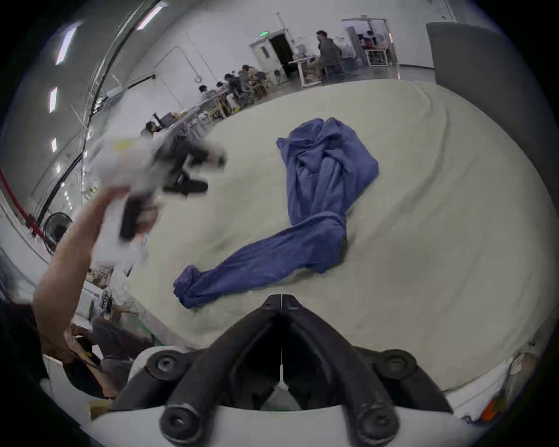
1. Range to pixel column 190, row 308 (inches)?
10.8
2. How far are pixel column 165, row 99 and pixel column 233, row 183 from each other (inches)?
383.1
3. What's the z-distance of pixel column 249, row 87 from the camera (inches)?
136.1
